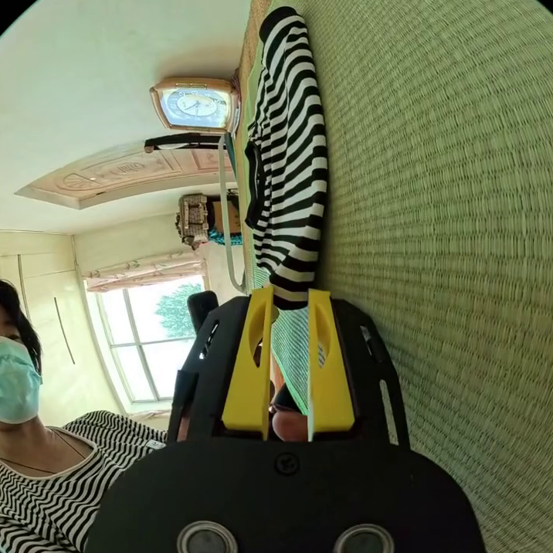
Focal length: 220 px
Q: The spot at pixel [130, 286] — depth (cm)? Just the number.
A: 277.8
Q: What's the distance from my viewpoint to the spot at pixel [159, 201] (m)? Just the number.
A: 2.217
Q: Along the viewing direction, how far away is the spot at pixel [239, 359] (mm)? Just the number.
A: 76
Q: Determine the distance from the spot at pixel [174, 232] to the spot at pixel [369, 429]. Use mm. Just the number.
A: 3187
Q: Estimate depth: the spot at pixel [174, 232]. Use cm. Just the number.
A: 280.8
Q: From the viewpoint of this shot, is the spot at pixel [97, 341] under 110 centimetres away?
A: no
